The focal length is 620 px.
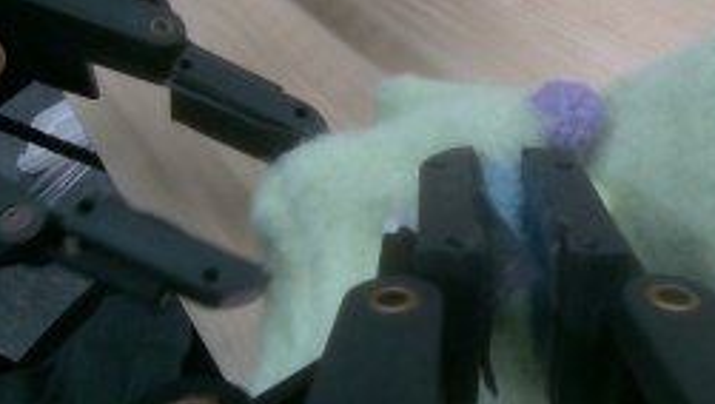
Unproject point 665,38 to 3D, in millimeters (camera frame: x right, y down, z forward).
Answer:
(89, -47, 167)

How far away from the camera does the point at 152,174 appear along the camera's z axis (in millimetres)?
239

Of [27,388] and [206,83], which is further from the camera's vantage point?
[27,388]

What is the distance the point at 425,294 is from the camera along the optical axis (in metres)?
0.070

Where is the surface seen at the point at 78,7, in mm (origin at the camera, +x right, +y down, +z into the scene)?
(-60, -43, 141)

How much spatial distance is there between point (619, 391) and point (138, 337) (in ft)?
0.931

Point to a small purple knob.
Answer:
(568, 115)

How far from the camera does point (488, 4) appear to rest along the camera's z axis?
0.203 m

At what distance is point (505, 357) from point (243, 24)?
0.663ft

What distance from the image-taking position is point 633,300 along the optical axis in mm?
67

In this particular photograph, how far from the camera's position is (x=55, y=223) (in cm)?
12.8

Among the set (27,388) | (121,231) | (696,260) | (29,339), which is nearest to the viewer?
(696,260)

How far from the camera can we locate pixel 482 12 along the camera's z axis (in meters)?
0.203

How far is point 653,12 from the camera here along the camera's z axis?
172 millimetres

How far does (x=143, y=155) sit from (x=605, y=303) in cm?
20.8

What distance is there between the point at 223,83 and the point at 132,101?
13.2 centimetres

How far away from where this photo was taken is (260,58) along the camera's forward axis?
0.244 m

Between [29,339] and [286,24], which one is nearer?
[286,24]
